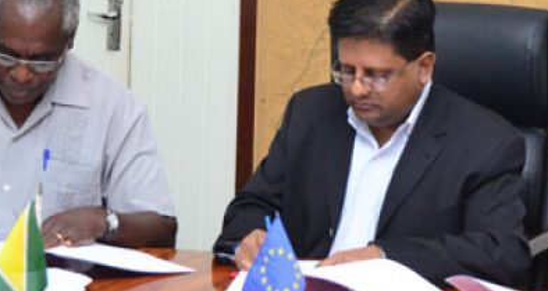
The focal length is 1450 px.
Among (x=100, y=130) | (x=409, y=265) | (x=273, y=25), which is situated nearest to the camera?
(x=409, y=265)

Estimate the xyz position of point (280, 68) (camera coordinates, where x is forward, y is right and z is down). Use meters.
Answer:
(4.58, 0.02, -0.24)

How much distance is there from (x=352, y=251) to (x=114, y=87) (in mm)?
802

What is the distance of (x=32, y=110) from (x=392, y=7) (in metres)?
0.83

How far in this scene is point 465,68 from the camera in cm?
320

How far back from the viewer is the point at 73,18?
3.08 m

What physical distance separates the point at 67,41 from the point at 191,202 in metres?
1.86

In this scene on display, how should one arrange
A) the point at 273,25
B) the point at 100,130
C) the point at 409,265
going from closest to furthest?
the point at 409,265
the point at 100,130
the point at 273,25

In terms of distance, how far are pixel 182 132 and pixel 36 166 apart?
1.74 meters

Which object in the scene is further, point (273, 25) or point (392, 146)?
point (273, 25)

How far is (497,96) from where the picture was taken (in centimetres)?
321

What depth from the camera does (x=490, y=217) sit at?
9.46 ft

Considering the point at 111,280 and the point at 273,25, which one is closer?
the point at 111,280

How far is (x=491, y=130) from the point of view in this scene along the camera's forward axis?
2.98 meters

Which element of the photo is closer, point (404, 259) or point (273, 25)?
point (404, 259)

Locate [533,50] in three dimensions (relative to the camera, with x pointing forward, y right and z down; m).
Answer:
(3.11, 0.56, -0.20)

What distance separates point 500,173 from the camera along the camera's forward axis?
9.63ft

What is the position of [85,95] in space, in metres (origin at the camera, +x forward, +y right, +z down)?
(3.20, -0.41, -0.11)

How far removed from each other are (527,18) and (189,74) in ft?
6.20

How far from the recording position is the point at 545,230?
3162 millimetres

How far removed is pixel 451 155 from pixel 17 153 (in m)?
0.93

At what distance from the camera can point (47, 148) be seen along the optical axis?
3.16 m

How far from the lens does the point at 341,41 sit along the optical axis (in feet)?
9.65
